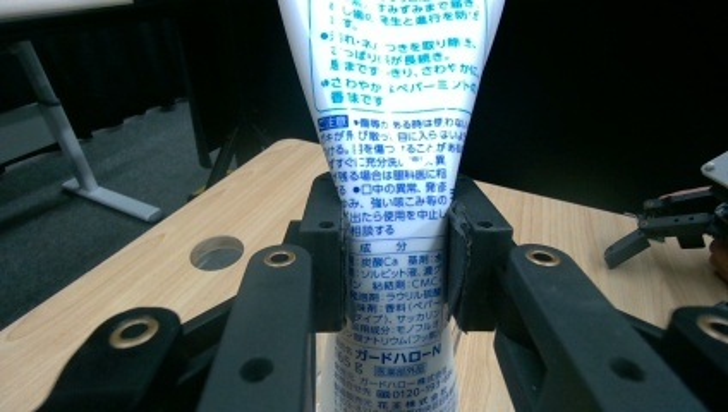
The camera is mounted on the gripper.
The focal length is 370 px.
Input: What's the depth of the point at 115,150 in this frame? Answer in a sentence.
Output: In this image, the depth of the point at 115,150 is roughly 179.8 centimetres.
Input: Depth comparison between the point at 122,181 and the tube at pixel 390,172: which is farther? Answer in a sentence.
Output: As for the point at 122,181 and the tube at pixel 390,172, the farther away is the point at 122,181.
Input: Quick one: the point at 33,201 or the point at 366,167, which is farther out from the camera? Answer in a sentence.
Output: Ranking the point at 366,167 and the point at 33,201 by depth, the farther comes out as the point at 33,201.
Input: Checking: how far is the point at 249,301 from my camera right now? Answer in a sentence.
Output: From the viewpoint of this photo, the point at 249,301 is 6.3 centimetres away.
